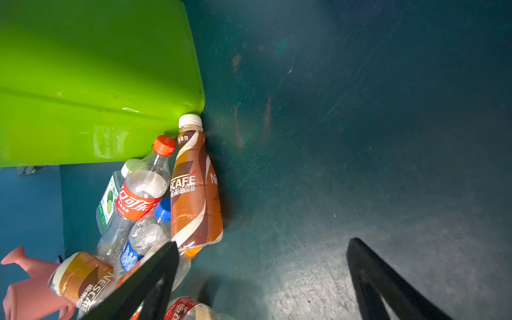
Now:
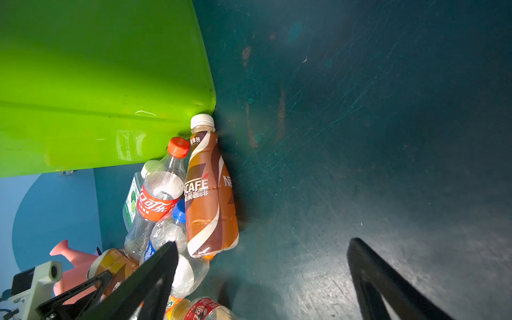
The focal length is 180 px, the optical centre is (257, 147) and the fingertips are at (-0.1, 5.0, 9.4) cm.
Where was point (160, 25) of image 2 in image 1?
[155, 27]
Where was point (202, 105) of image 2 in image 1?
[191, 105]
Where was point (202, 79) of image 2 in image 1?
[192, 81]
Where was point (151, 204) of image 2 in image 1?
[131, 202]
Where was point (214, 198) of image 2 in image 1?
[201, 194]
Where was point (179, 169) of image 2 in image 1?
[163, 168]
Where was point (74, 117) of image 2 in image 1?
[60, 108]
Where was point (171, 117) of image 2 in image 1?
[160, 115]
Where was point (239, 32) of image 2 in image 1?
[230, 41]
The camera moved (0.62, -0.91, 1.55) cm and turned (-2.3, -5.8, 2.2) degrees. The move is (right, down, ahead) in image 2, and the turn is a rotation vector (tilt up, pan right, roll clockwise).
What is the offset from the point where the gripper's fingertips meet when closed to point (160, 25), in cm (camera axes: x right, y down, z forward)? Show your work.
In image 1: (155, 27)
Lens distortion: small
With the camera's turn undone = (155, 27) rotated by (2.3, 5.8, -2.2) degrees = (171, 27)
Parallax in x = 171 - 160 = 11 px
Pixels from centre = 171 - 257 = -86 px
Depth = (focal length · move right - pixels from centre · move ahead) / parallax = (180 · 0.62 - (-86) · 1.55) / 11 = (111.6 - (-133.3)) / 11 = 244.9 / 11 = 22.3 cm
Right of the camera ≈ -12.0 cm
Down from the camera ≈ -14.1 cm
Offset = (right, down, depth) - fingertips = (-12.0, -14.1, 22.3) - (-0.1, 5.0, 9.4) = (-11.9, -19.1, 12.9) cm
Would closing now pinch that exact spot? no
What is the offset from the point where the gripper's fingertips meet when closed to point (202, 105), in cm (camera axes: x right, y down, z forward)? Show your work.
In image 1: (191, 105)
Lens distortion: small
With the camera's turn undone = (191, 105) rotated by (2.3, 5.8, -2.2) degrees = (209, 101)
Parallax in x = 209 - 202 = 7 px, too small to triangulate
Depth ≈ 25.3 cm
Right of the camera ≈ -7.7 cm
Down from the camera ≈ -5.6 cm
Offset = (right, down, depth) - fingertips = (-7.7, -5.6, 25.3) - (-0.1, 5.0, 9.4) = (-7.6, -10.6, 15.9) cm
Would closing now pinch that exact spot? no
